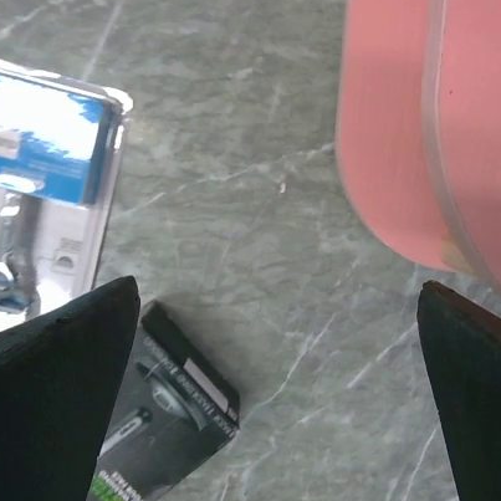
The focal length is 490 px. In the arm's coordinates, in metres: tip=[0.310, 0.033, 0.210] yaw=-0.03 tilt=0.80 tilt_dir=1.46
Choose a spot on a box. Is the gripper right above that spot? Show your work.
Box: at (175, 412)
Where the gripper would land: (265, 234)
Offset right in the picture ≈ -0.057 m
Offset up in the picture ≈ -0.106 m
Picture right, in the arm's axes = (cos(yaw), sin(yaw)) = (cos(-0.03), sin(-0.03)) = (1.000, -0.030)
Picture up, in the arm's axes = (-sin(yaw), cos(yaw)) = (0.030, 1.000)
Move = offset right * picture right + offset up * picture up = -0.057 * (1.000, -0.030) + (-0.106) * (0.030, 1.000) = (-0.060, -0.104) m
New position = tip + move = (0.310, 0.033) + (-0.060, -0.104) = (0.250, -0.071) m
Distance to move = sqrt((-0.060)^2 + (-0.104)^2) = 0.120 m
Lined up (within 0.02 m)? 0.120 >= 0.02, so no
